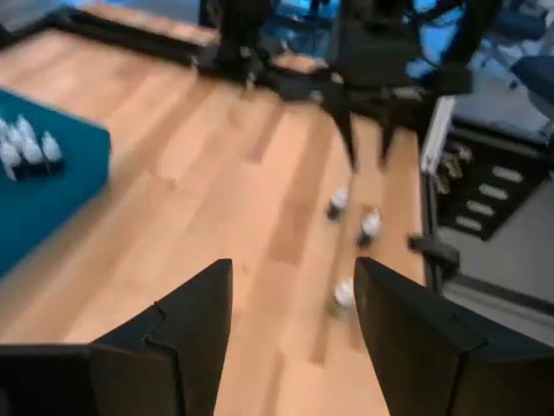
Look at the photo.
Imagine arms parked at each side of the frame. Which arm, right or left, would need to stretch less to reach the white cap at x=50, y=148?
Left
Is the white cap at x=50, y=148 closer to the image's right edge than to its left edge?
No
